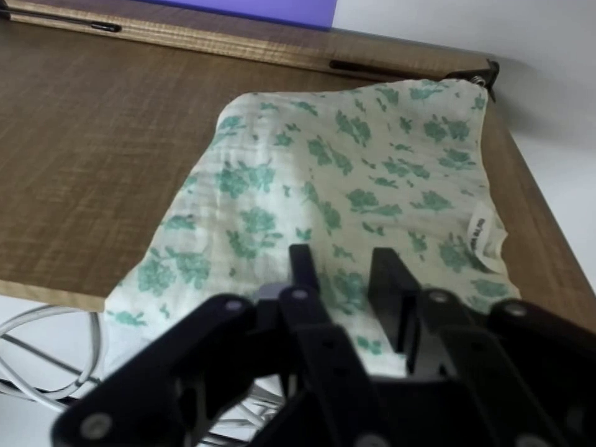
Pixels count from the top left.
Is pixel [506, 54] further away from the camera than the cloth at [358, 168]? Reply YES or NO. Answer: YES
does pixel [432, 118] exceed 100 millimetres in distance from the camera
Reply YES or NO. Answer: YES
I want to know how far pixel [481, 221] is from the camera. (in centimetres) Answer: ~20.8 centimetres
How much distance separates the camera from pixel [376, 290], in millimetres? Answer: ~173 millimetres
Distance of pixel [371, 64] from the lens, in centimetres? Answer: ~32.9 centimetres
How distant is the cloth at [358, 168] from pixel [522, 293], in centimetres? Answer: ~9.1 centimetres
